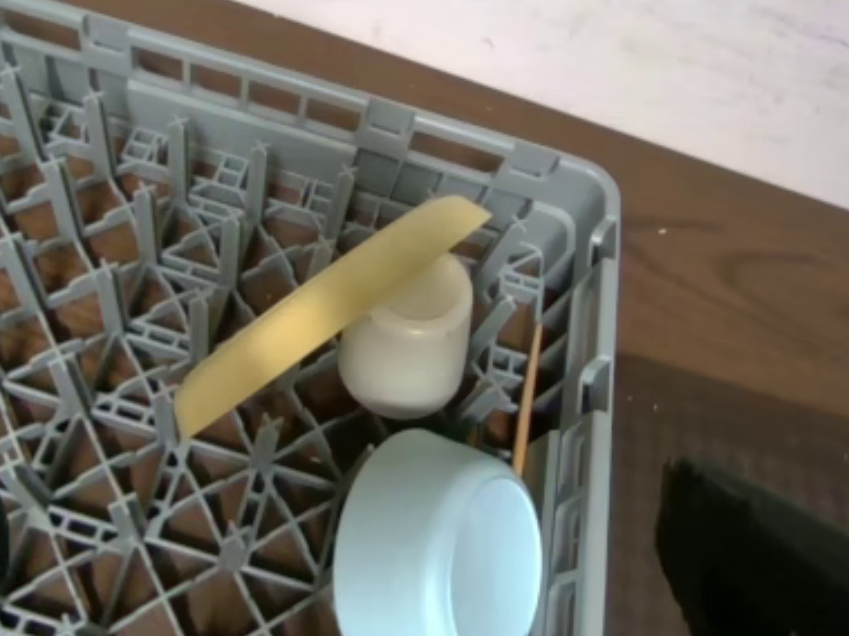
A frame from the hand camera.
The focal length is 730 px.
Is the separation between the small white cup near (404, 345) and the tool tip below 20 in?
[A] Yes
[B] No
Answer:
A
